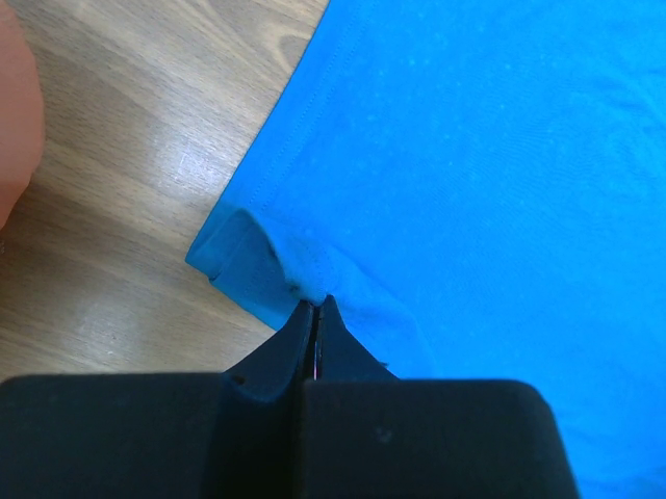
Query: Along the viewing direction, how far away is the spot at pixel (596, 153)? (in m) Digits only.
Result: 0.252
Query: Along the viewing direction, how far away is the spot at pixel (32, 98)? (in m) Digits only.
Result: 0.141
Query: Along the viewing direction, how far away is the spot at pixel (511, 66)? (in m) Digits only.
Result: 0.229
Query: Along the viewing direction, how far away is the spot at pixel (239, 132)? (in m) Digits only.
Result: 0.191
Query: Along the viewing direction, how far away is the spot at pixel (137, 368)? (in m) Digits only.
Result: 0.187
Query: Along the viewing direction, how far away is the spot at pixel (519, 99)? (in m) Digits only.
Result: 0.232
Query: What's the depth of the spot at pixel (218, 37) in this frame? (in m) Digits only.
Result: 0.184
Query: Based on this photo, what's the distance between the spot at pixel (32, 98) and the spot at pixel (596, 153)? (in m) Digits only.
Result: 0.292
